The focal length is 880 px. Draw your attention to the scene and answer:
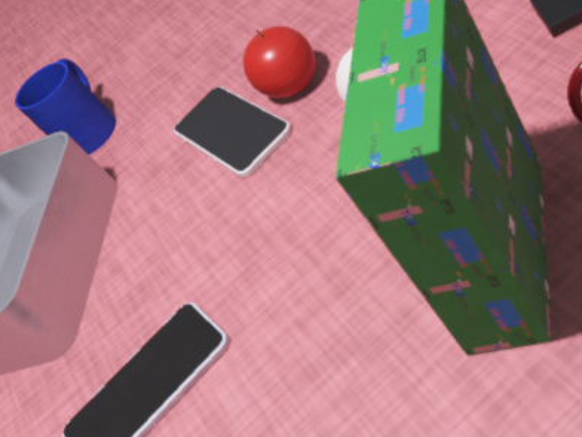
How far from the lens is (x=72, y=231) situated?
33.53 inches

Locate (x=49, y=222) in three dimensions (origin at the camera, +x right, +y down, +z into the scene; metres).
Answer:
(-0.215, 0.003, 0.828)

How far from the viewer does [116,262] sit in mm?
857

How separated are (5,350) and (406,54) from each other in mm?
482

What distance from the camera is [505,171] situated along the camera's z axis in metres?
0.556

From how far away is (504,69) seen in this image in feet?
2.460

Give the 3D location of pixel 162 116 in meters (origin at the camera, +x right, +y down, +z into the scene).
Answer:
(-0.136, -0.110, 0.975)

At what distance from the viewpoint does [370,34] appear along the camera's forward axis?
0.529 metres

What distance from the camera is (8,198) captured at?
3.186 feet

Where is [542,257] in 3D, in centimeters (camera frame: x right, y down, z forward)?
(17.4, 2.7, 59.8)

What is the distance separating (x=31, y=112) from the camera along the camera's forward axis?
95.6cm

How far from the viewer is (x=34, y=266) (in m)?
0.796

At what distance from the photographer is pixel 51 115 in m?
0.958
